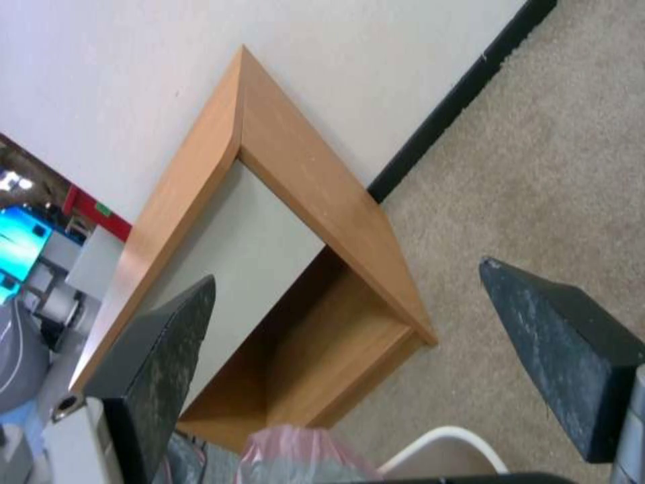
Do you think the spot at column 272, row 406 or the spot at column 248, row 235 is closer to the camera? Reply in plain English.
Between the spot at column 272, row 406 and the spot at column 248, row 235, the one more in the foreground is the spot at column 248, row 235.
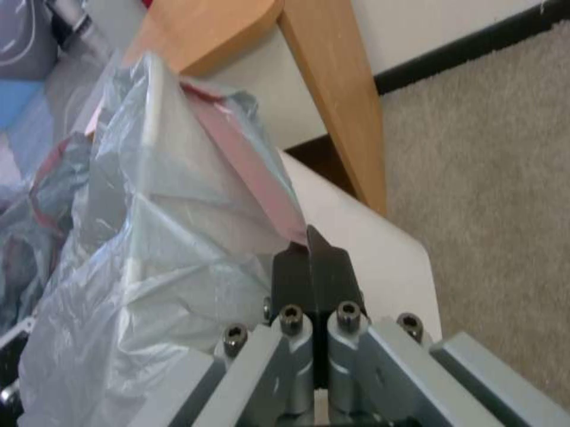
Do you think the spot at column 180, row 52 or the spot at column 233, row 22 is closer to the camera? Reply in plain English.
Between the spot at column 180, row 52 and the spot at column 233, row 22, the one more in the foreground is the spot at column 233, row 22.
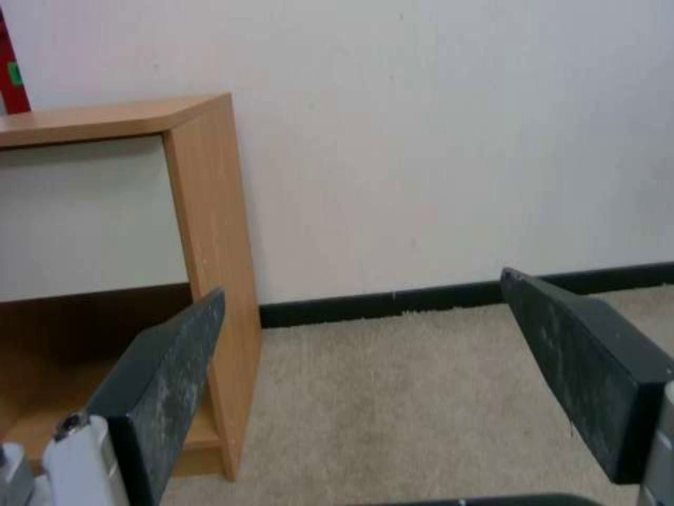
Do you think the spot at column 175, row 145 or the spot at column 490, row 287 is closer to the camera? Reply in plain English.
Between the spot at column 175, row 145 and the spot at column 490, row 287, the one more in the foreground is the spot at column 175, row 145.
